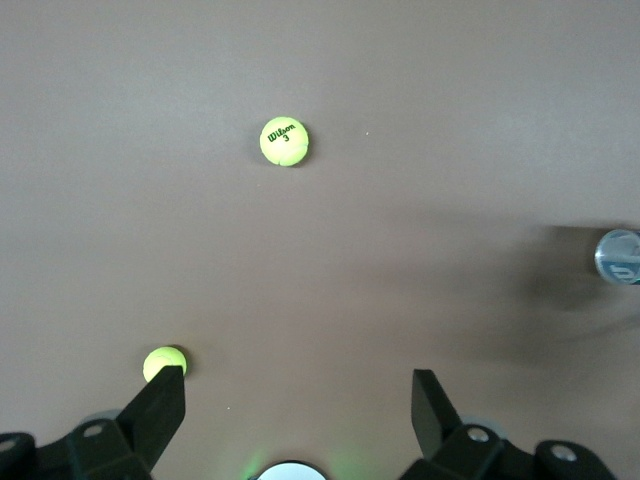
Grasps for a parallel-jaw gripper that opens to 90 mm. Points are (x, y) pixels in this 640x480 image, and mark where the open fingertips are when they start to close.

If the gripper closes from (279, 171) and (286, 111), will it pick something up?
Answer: Yes

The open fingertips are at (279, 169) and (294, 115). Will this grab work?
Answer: Yes

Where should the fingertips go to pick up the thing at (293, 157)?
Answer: [[276, 170], [294, 112]]

